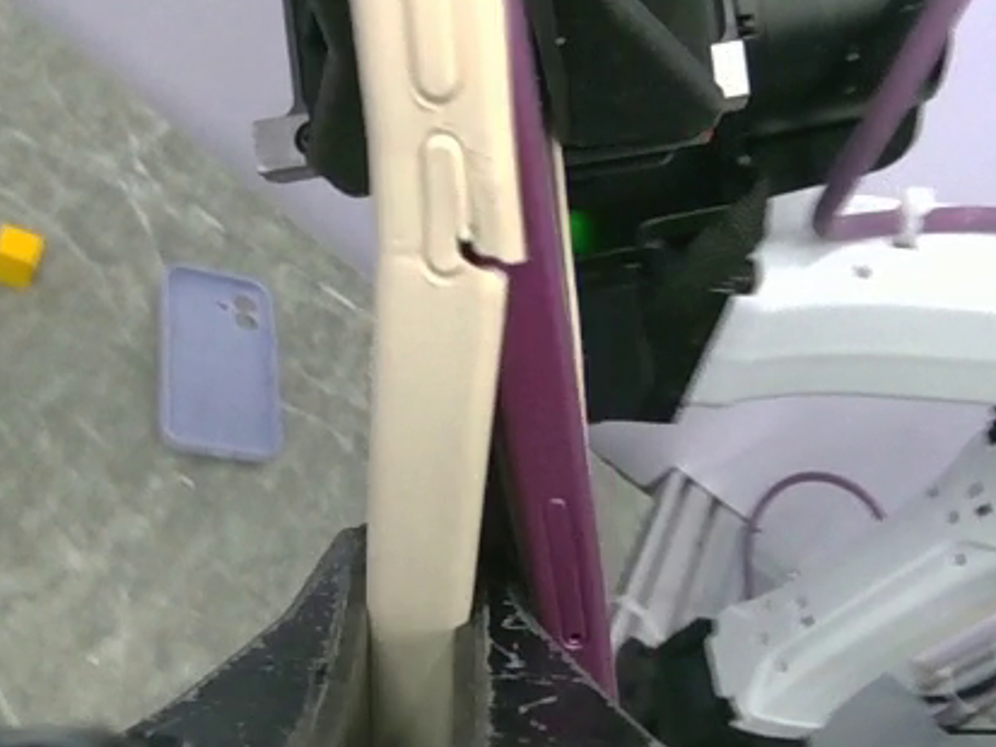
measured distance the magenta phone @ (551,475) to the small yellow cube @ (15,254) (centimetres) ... 60
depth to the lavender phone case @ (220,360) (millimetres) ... 696
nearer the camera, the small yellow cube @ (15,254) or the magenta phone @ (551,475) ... magenta phone
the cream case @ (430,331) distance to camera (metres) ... 0.10
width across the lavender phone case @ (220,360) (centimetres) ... 8
